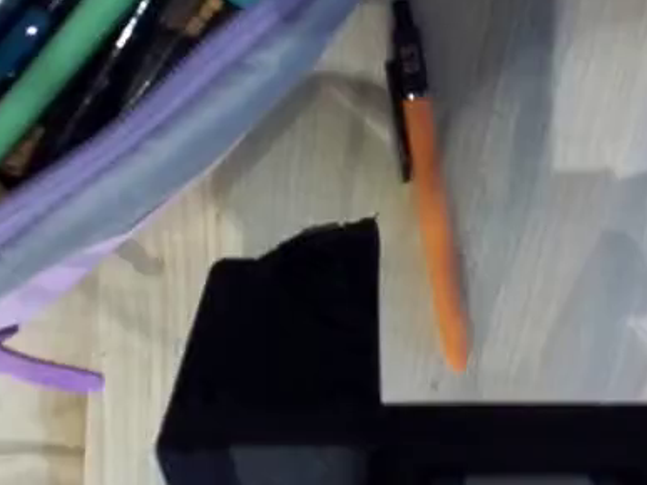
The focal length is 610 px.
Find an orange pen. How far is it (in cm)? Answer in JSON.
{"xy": [407, 72], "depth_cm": 21.0}
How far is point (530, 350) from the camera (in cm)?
25.4
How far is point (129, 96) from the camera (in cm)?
18.1
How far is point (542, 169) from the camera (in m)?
0.232
